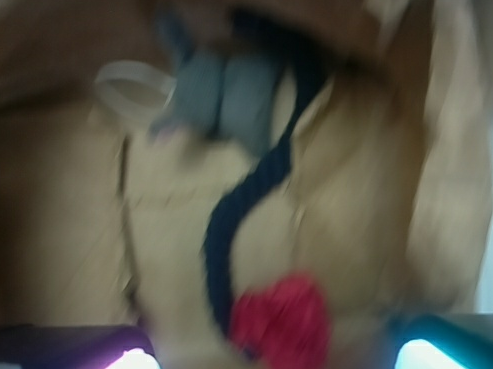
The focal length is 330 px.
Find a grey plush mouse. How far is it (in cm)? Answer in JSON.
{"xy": [225, 90], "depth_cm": 16.6}
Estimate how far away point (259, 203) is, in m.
0.206
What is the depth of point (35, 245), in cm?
19.1
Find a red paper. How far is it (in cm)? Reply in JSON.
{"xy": [281, 321], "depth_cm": 17.3}
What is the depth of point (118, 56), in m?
0.171
